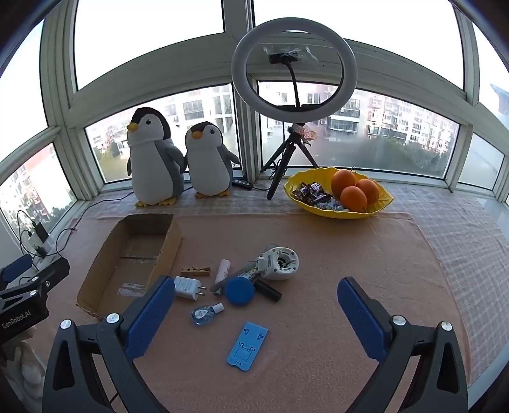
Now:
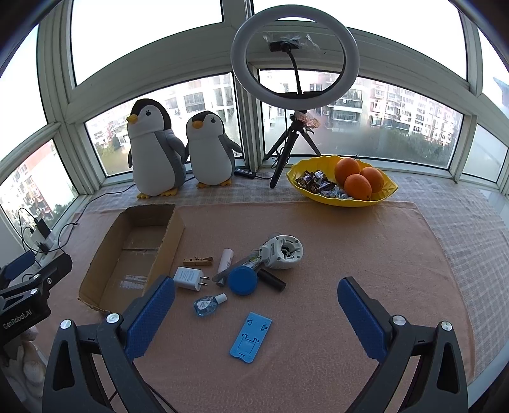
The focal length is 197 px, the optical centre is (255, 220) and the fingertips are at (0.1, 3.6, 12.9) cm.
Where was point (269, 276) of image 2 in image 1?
[265, 287]
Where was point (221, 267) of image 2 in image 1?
[218, 278]
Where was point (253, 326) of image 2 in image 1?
[250, 335]
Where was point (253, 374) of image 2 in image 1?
[250, 380]
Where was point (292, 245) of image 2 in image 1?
[288, 257]
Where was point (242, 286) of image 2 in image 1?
[239, 296]
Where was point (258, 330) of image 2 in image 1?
[254, 339]
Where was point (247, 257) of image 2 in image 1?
[244, 268]
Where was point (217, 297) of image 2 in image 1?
[214, 306]
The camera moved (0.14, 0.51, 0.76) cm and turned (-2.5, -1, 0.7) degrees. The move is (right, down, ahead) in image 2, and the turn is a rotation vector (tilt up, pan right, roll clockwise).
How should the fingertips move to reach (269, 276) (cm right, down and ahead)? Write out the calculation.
In image 1: (265, 287)
Lens distortion: small
With the camera's turn undone = (265, 287) rotated by (2.5, 1, -0.7) degrees = (269, 277)
Shift in y = 277 − 276 = 1 px, too small to triangulate
Depth ≈ 32.0 cm
Right of the camera ≈ 2.3 cm
Down from the camera ≈ 9.4 cm
Offset = (right, down, depth) − fingertips = (2.3, 9.4, 32.0) − (0.1, 3.6, 12.9) = (2.2, 5.8, 19.1) cm
Between the fingers? no
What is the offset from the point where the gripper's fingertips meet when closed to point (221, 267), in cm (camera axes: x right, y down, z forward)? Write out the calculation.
In image 1: (218, 278)
Lens distortion: small
With the camera's turn undone = (218, 278) rotated by (2.5, 1, -0.7) degrees = (223, 269)
Shift in x = 223 − 221 = 2 px, too small to triangulate
Depth ≈ 33.6 cm
Right of the camera ≈ -6.0 cm
Down from the camera ≈ 8.3 cm
Offset = (right, down, depth) − fingertips = (-6.0, 8.3, 33.6) − (0.1, 3.6, 12.9) = (-6.1, 4.7, 20.7) cm
Between the fingers? no
